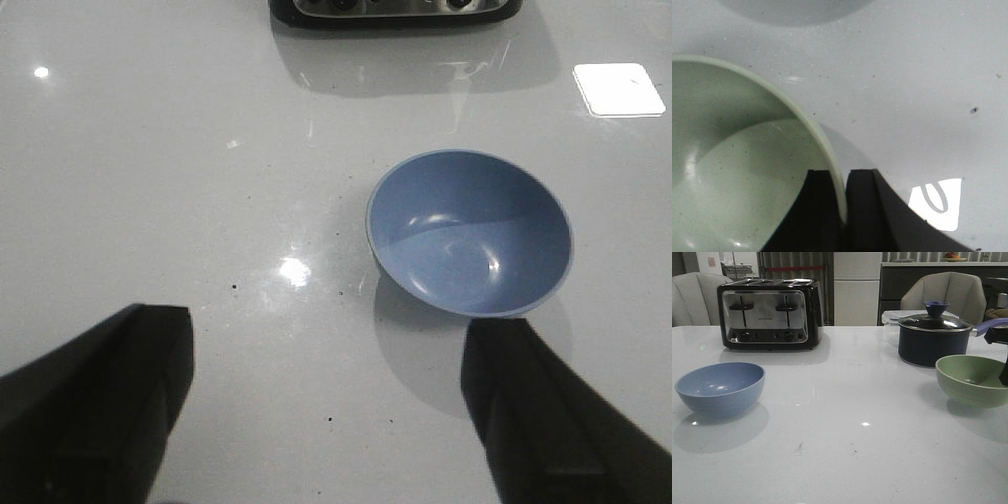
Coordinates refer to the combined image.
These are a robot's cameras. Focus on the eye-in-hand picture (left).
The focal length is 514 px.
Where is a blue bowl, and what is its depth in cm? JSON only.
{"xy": [470, 233], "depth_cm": 39.6}
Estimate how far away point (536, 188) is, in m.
0.364
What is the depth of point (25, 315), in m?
0.362
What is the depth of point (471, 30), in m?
0.559
